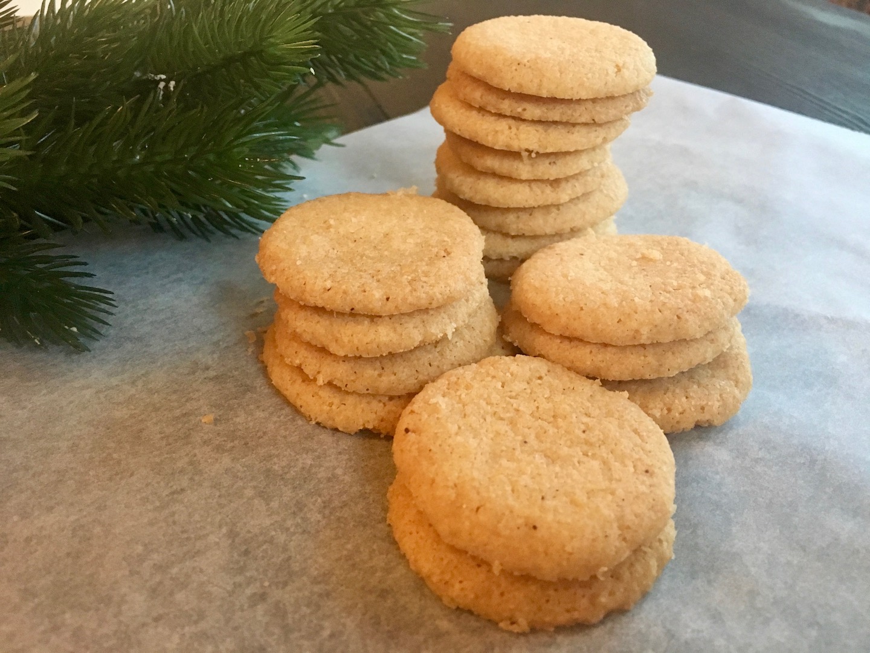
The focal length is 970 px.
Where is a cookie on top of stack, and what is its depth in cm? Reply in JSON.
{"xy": [531, 494], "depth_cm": 16.1}
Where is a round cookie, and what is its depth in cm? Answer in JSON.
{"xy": [512, 588], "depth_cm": 16.1}
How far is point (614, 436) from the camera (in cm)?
17.4
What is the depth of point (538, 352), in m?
0.20
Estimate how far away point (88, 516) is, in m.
0.17
